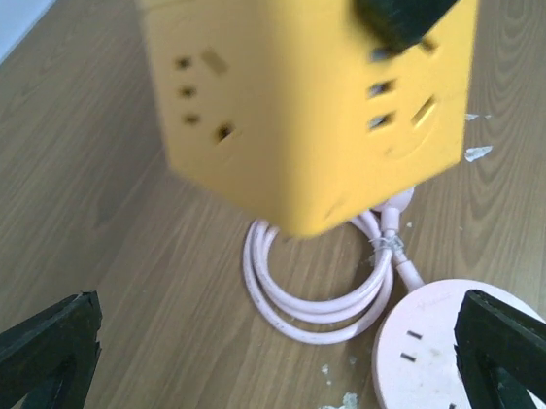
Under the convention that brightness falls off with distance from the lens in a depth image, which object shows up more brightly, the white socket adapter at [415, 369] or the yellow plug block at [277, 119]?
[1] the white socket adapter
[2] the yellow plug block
[2] the yellow plug block
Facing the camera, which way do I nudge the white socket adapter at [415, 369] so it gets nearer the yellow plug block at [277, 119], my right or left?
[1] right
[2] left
[1] right
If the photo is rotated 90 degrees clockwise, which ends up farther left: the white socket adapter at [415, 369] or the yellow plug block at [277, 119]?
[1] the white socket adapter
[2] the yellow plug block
[1] the white socket adapter
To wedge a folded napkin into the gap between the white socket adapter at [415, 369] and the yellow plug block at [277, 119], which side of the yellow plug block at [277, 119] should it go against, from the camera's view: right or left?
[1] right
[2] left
[1] right
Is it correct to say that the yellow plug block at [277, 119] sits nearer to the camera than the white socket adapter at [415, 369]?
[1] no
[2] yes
[2] yes
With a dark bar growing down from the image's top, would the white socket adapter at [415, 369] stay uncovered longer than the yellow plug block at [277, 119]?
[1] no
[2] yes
[2] yes
